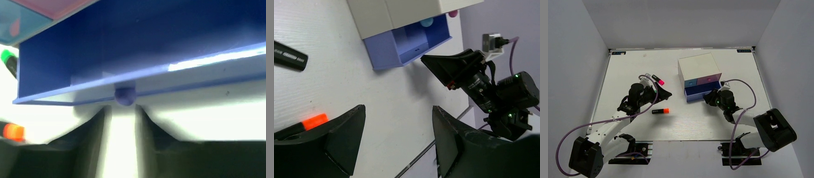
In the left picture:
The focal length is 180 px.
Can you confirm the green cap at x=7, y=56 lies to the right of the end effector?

no

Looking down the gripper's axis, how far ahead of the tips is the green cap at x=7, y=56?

17.9 cm

